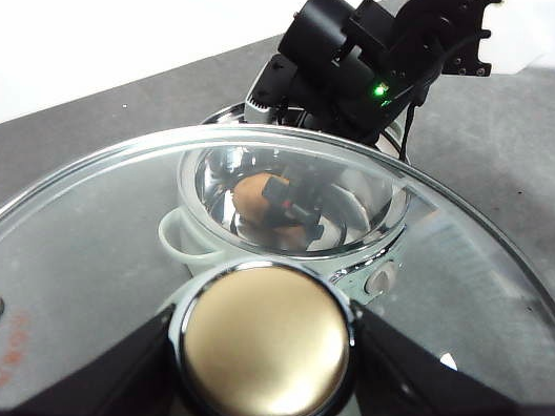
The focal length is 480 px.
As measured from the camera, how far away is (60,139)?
712 millimetres

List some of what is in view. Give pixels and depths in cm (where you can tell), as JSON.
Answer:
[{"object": "potato", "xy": [253, 193], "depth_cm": 21.9}, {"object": "glass lid", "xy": [78, 264]}, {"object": "pot", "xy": [172, 236]}]

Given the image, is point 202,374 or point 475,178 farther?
point 475,178

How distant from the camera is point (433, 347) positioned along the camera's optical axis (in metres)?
0.188

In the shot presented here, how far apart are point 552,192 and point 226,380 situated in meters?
0.698

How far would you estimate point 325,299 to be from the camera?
4.30 inches

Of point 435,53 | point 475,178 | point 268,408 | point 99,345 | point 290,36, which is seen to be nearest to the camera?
point 268,408

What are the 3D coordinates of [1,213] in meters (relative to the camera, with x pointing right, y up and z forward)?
(-0.105, -0.002, 0.179)

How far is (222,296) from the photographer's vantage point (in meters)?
0.108

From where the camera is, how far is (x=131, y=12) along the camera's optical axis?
740 mm

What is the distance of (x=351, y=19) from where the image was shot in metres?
0.332

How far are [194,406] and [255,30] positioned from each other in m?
0.907

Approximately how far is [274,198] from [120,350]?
5.07 inches

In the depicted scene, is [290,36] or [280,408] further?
[290,36]

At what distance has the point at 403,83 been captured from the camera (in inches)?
13.39

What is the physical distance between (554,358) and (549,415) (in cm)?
12.8

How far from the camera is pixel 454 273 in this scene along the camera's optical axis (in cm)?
18.9

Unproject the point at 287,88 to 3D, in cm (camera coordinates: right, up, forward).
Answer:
(0.8, 9.1, 36.8)
